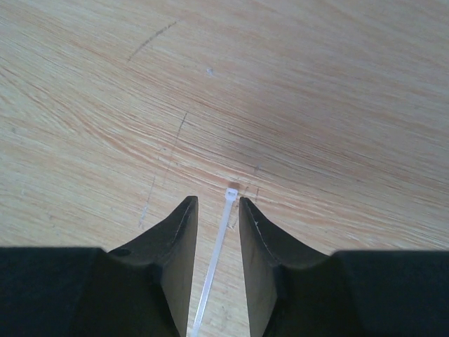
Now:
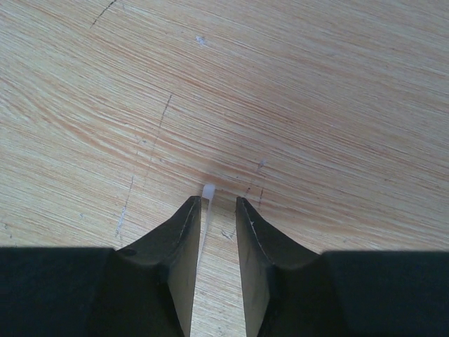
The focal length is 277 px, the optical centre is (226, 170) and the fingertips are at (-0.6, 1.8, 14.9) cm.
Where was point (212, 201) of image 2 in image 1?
[217, 197]
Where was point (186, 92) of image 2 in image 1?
[198, 111]
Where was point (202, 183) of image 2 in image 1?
[209, 183]
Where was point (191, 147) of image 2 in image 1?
[201, 153]
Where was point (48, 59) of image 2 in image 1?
[93, 85]
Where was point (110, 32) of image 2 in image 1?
[141, 66]
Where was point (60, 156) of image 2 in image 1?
[97, 160]
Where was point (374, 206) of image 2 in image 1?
[349, 202]
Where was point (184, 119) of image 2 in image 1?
[196, 132]
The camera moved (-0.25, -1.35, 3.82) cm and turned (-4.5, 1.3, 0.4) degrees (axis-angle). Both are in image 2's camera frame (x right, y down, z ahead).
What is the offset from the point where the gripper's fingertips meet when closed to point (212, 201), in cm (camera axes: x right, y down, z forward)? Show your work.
Match in image 1: (217, 197)
Lens distortion: small
With the camera's turn undone = (217, 197) rotated by (4.5, -1.3, -0.4) degrees = (211, 175)
Disparity in y = 175 − 201 = -26 px
Pixels from centre = 175 − 170 = 5 px
Depth = (focal length × move down − pixels from centre × move ahead) / disparity = (277 × (-1.35) − 5 × 3.82) / (-26) = (-373.95 − 19.1) / (-26) = -393.05 / (-26) = 15.1 cm
Right of the camera = (x − centre x) × depth / focal length = (212 − 226) × 15.1 / 277 = -0.8 cm
Down from the camera = (y − centre y) × depth / focal length = (201 − 170) × 15.1 / 277 = 1.7 cm
From the fingertips = (right, down, depth) − fingertips = (-0.8, 1.7, 15.1) − (-0.6, 1.8, 14.9) = (-0.2, -0.1, 0.2) cm
Would closing now pinch that exact spot? yes
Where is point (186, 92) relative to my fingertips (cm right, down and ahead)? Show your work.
Match in image 1: (198, 111)
Lens distortion: small
With the camera's turn undone = (198, 111) rotated by (4.5, -1.3, -0.4) degrees = (191, 88)
Disparity in x = 191 − 186 = 5 px, too small to triangulate
Depth ≈ 14.7 cm
Right of the camera = (x − centre x) × depth / focal length = (186 − 226) × 14.7 / 277 = -2.1 cm
Down from the camera = (y − centre y) × depth / focal length = (92 − 170) × 14.7 / 277 = -4.1 cm
From the fingertips = (right, down, depth) − fingertips = (-2.1, -4.1, 14.7) − (-0.6, 1.8, 14.9) = (-1.5, -5.9, -0.2) cm
Would closing now pinch that exact spot? no
